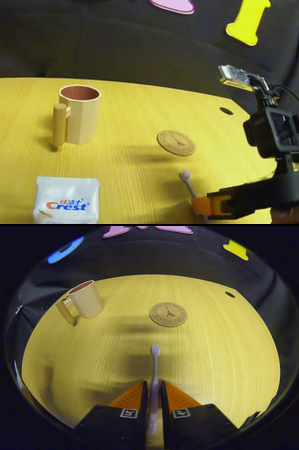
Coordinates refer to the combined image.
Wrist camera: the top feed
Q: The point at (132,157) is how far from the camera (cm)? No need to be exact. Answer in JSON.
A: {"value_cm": 38}
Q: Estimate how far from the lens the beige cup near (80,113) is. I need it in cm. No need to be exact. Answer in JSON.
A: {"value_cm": 35}
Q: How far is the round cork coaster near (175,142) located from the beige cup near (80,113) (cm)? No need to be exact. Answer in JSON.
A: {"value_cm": 22}
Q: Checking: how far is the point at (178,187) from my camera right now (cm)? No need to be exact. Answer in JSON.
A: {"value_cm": 34}
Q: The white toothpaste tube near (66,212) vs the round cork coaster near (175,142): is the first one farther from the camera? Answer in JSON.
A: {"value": false}
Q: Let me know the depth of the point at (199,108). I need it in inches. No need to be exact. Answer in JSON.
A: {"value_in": 27}
